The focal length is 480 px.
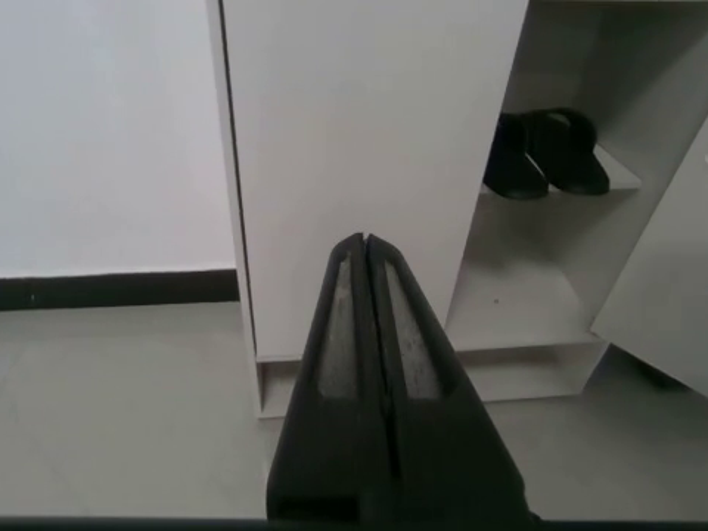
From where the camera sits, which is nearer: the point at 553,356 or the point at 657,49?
the point at 657,49

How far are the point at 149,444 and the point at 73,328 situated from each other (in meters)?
0.29

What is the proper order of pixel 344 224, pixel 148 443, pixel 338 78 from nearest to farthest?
pixel 338 78
pixel 344 224
pixel 148 443

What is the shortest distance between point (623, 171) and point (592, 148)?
51 millimetres

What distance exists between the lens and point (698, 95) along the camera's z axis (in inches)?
22.22

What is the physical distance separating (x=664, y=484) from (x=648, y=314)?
0.27 metres

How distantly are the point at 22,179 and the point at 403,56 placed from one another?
2.110 ft

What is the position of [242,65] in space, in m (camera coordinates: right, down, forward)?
(-0.097, -0.173, 0.412)

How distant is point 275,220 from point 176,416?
1.395ft

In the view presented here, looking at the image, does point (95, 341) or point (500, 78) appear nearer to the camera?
point (500, 78)

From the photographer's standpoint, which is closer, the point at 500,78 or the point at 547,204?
the point at 500,78

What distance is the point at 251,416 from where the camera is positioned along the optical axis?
77.0cm

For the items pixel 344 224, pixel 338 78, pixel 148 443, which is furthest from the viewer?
pixel 148 443

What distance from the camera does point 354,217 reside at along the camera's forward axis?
533 millimetres

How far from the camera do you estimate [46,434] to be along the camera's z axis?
0.71 metres

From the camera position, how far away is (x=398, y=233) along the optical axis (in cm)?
55.4

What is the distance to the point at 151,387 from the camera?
780 mm

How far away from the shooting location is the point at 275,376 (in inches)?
31.44

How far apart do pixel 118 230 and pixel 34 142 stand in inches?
7.36

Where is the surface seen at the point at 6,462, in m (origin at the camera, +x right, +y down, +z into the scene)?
(-0.519, 0.294, 0.678)

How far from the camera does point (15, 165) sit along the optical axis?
0.71m

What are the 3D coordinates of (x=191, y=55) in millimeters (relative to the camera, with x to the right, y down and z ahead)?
(-230, -295, 665)

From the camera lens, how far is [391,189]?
0.52 metres
